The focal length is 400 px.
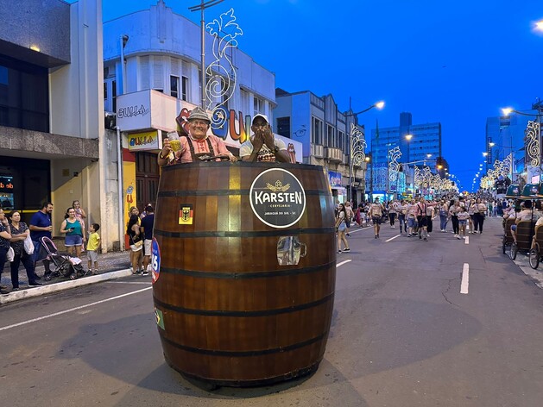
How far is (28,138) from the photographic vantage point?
35.5 ft

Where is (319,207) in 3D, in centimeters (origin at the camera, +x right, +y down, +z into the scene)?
(38, 3, 319)

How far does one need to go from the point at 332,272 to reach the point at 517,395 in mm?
1836

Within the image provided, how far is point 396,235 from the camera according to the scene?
61.5ft

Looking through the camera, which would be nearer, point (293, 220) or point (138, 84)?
point (293, 220)

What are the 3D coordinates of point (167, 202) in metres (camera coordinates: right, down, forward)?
(-0.81, -0.01, 3.12)

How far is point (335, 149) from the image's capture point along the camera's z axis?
33724 millimetres

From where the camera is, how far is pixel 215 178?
115 inches

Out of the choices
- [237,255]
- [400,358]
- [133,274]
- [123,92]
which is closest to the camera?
[237,255]

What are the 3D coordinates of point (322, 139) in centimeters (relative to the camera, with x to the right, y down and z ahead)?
(421, -532, 3313)

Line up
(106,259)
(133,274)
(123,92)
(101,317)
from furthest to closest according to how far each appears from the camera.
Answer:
(123,92) > (106,259) > (133,274) > (101,317)

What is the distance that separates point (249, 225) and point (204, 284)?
543 millimetres

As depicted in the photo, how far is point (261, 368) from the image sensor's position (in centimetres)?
303

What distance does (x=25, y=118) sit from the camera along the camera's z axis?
1287cm

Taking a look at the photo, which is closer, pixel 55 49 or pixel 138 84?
pixel 55 49

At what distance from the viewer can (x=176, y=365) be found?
3.27m

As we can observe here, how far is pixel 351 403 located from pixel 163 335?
160 centimetres

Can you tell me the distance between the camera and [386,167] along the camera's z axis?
61018mm

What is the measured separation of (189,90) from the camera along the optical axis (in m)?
16.9

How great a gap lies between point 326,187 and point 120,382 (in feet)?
8.35

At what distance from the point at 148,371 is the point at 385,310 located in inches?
135

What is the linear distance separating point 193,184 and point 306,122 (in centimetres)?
2848

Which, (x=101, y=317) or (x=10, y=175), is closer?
(x=101, y=317)
